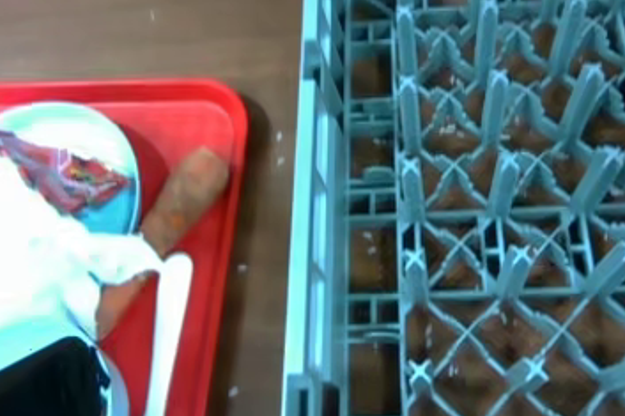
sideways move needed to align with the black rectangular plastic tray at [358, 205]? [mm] No black rectangular plastic tray in view, so I can't say.
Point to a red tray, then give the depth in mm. [204, 107], 451 mm
